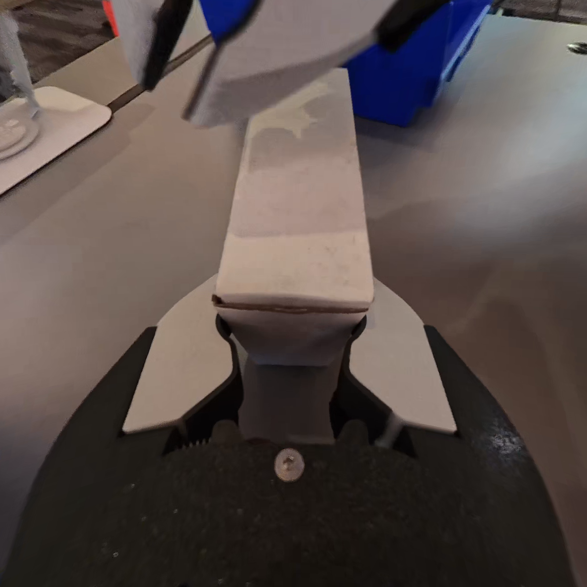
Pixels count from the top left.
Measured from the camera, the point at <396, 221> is 22.6 cm away.
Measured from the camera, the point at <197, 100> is 6.8 cm away.
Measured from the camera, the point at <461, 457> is 5.4 cm away.
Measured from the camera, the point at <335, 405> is 16.2 cm away.
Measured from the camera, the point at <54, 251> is 22.9 cm away.
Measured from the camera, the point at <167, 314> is 9.5 cm away.
